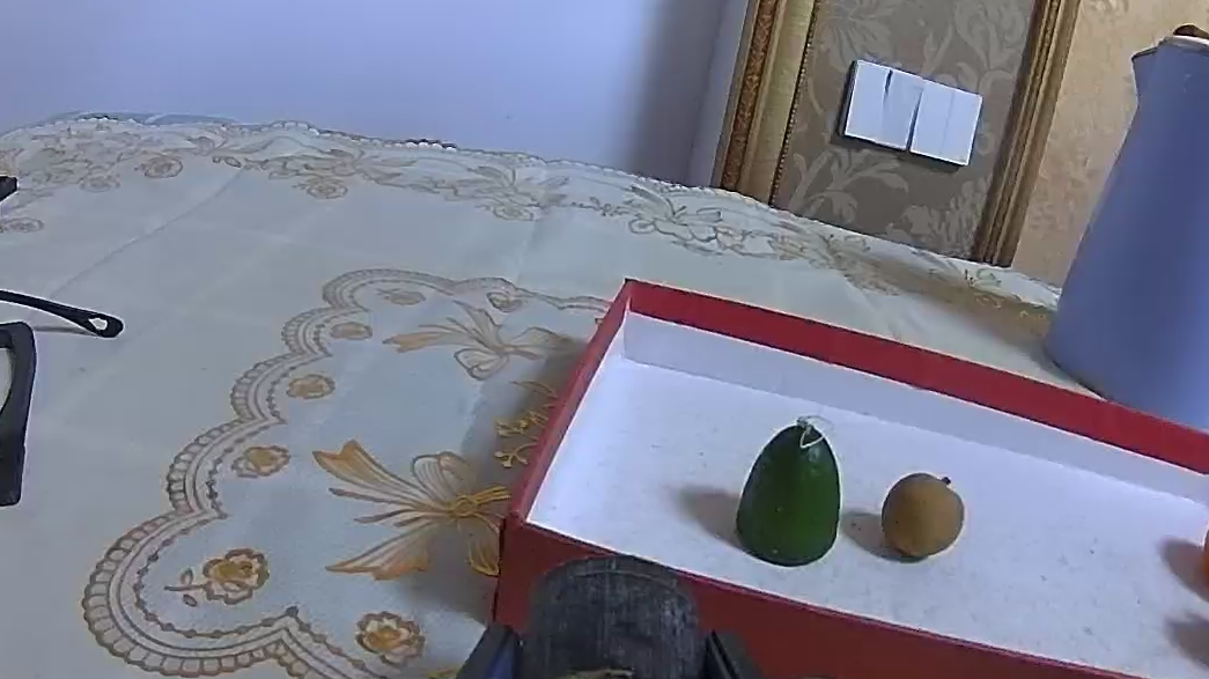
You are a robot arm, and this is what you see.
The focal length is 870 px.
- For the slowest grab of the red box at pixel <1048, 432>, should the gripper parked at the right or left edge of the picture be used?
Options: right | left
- left
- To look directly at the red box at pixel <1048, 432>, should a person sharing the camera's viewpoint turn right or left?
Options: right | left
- right
